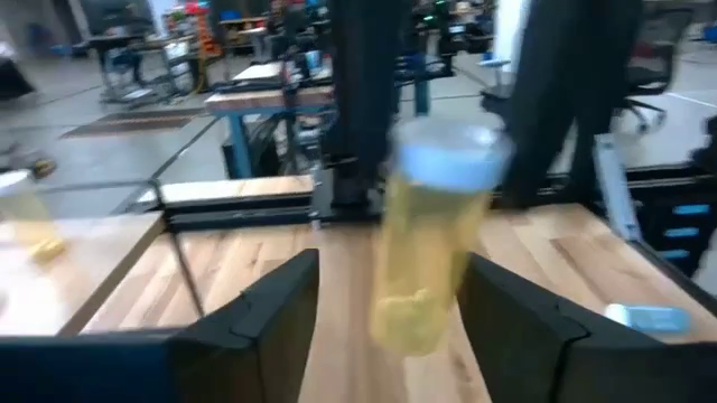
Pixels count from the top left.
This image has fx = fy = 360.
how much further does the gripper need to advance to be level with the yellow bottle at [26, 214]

The yellow bottle at [26, 214]: 143mm.

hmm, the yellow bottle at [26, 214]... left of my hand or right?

Left, that's it.

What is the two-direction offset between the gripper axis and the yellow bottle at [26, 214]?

Move 252mm to the left and 39mm down.

